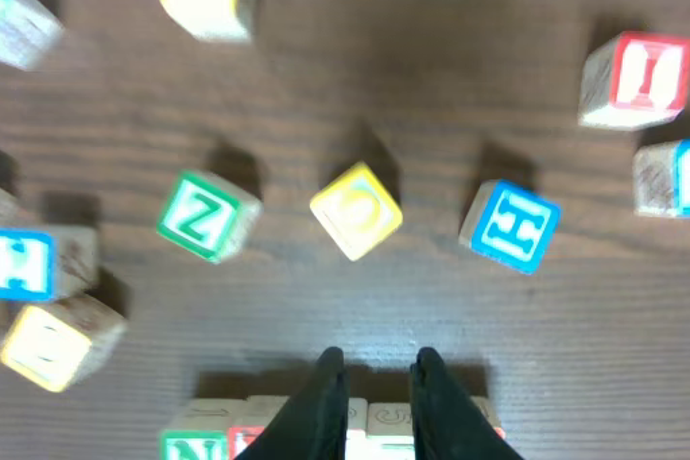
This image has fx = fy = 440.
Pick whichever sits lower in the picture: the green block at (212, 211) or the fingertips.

the fingertips

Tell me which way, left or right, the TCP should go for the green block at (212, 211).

left

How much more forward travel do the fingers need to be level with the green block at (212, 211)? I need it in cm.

9.7cm

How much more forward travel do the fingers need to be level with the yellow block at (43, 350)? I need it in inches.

2.9in

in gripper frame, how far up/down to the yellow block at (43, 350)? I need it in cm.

down 6.4cm

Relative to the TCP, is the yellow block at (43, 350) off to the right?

no

